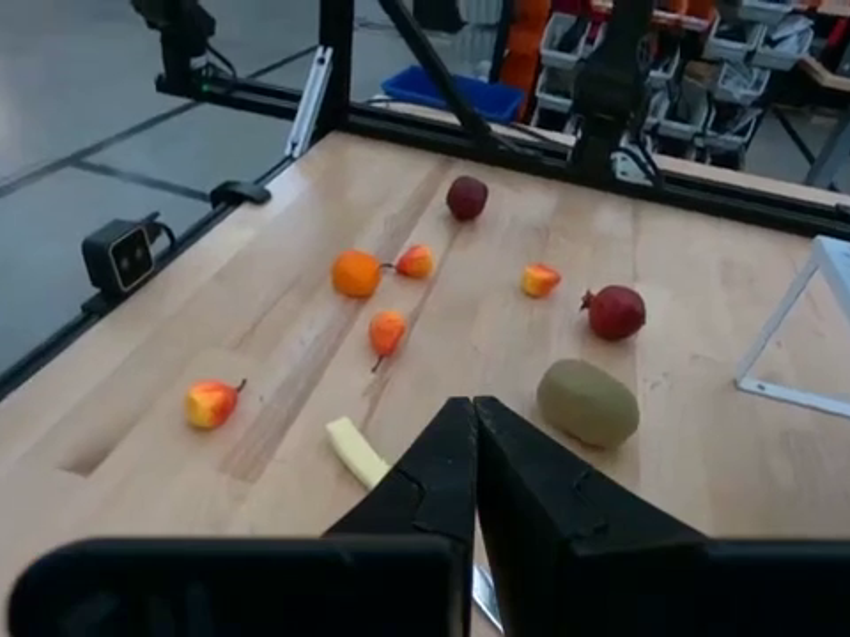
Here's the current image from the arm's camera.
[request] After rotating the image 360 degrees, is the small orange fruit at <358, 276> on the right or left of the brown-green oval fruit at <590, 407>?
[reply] Left.
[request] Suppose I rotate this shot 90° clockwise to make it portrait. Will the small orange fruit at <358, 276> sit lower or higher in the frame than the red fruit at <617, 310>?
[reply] Higher.
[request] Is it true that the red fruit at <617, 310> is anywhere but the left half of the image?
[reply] Yes.
